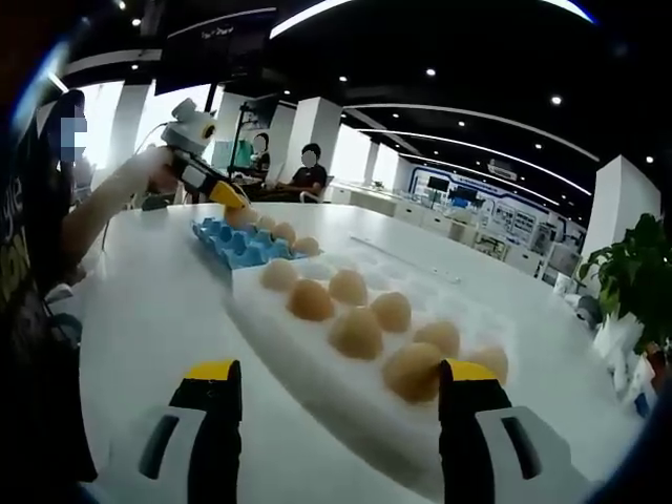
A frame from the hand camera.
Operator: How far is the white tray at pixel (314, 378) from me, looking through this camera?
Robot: 13.9 centimetres.
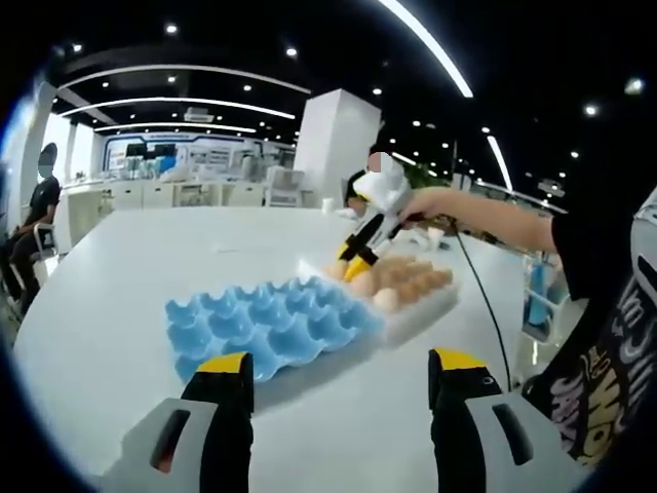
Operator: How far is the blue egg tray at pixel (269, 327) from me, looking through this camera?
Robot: 20.4 centimetres.
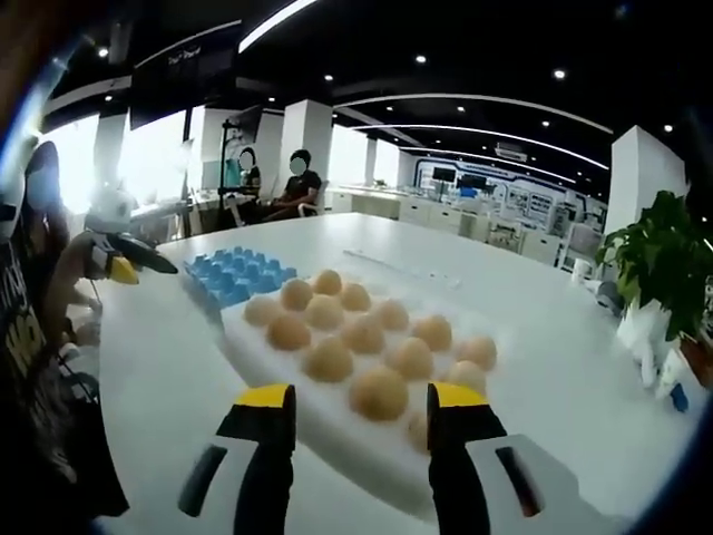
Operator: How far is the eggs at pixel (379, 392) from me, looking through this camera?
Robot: 14.6 centimetres.
